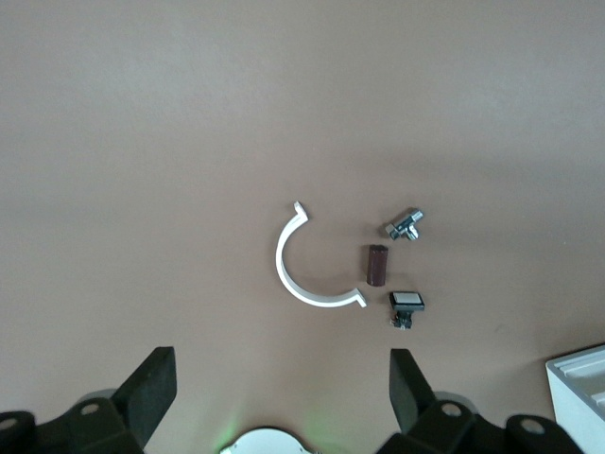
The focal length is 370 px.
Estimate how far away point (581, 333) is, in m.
0.634
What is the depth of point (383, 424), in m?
0.692
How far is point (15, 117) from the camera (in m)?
0.524
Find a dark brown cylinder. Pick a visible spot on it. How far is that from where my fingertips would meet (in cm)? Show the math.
Where the fingertips would meet: at (282, 369), depth ≈ 16.4 cm
Dark brown cylinder: at (379, 253), depth ≈ 56.2 cm
Forward = object depth − fingertip depth = 56.2 − 16.4 = 39.8 cm
Right of the fingertips ≈ 12.4 cm
Down from the fingertips ≈ -2.9 cm
Total distance = √(forward² + right² + down²) = √(39.8² + 12.4² + (-2.9)²) = 41.8 cm
